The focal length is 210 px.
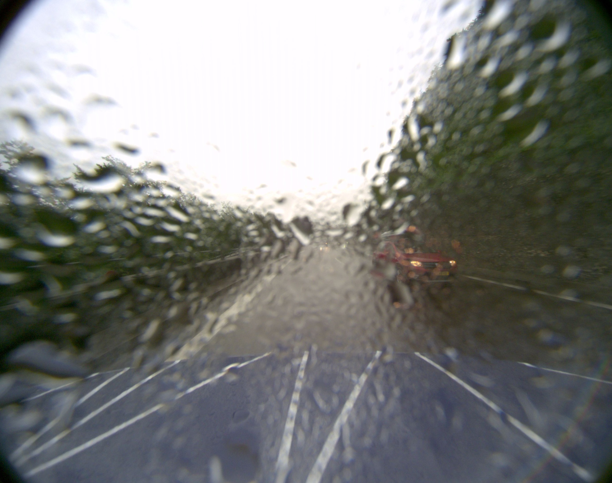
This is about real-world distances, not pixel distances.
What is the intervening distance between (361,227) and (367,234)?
8.90 metres

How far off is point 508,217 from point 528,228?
1.08m

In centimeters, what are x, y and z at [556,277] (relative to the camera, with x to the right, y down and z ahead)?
(771, 103, 665)

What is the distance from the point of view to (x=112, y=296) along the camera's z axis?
3637 mm

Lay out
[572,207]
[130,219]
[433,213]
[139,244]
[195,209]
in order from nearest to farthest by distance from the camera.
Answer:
[572,207] → [433,213] → [130,219] → [139,244] → [195,209]

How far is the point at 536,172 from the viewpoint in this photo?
323 inches

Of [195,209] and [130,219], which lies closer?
[130,219]

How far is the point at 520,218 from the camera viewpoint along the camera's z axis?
835cm

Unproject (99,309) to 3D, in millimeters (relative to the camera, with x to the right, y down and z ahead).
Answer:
(-3296, 1044, 3419)

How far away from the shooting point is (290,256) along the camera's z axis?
24662mm

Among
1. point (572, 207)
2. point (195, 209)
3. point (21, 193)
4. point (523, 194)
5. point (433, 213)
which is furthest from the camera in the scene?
point (195, 209)

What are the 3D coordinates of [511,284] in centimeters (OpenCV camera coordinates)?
(698, 139, 734)

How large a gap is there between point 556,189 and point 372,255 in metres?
6.53

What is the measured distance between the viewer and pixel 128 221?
25300 millimetres

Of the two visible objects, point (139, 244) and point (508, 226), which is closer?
point (508, 226)

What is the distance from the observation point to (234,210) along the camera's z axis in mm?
67232

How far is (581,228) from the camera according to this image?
6337 millimetres

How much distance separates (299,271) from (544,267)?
966cm

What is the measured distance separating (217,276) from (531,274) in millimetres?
10958

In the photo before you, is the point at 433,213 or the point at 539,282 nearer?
the point at 539,282

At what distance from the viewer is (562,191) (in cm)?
714

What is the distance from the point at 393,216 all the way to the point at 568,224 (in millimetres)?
16989

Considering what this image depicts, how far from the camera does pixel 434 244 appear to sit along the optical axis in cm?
1380
